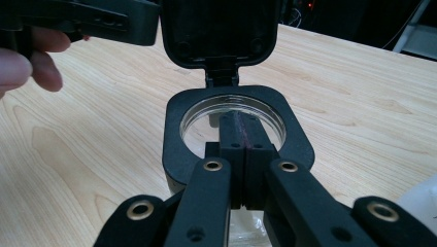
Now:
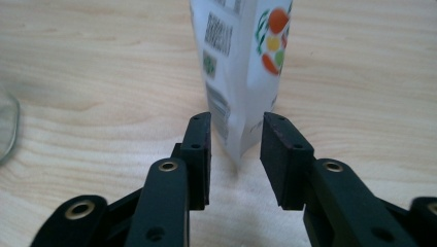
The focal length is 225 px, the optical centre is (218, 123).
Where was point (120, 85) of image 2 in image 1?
[356, 177]
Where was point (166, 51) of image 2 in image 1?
[391, 146]
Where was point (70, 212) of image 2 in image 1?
on the gripper
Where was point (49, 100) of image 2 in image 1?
hidden
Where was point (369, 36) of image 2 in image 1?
out of view
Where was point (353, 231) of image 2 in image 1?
on the gripper
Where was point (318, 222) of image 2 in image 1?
on the gripper
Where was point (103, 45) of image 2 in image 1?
[316, 118]
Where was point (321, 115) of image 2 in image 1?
out of view
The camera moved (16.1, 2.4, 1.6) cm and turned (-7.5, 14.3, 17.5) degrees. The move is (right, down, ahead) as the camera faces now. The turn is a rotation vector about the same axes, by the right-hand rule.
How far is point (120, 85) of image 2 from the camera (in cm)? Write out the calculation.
Match in image 1: (356, 177)
Lens distortion: small
Corrected for the turn = (356, 177) rotated by (7.5, -14.3, -17.5) degrees = (292, 112)
Disparity in x = 292 - 120 = 172 px
Pixels from centre = 292 - 218 = 74 px
Depth = (focal length · move right - pixels from centre · move ahead) / disparity = (225 · 16.1 - 74 · 1.6) / 172 = (3622.5 - 118.4) / 172 = 3504.1 / 172 = 20.4 cm
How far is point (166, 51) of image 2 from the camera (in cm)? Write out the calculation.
Match in image 1: (391, 146)
Lens distortion: small
Corrected for the turn = (391, 146) rotated by (7.5, -14.3, -17.5) degrees = (311, 77)
Disparity in x = 311 - 166 = 145 px
Pixels from centre = 311 - 218 = 93 px
Depth = (focal length · move right - pixels from centre · move ahead) / disparity = (225 · 16.1 - 93 · 1.6) / 145 = (3622.5 - 148.8) / 145 = 3473.7 / 145 = 24.0 cm
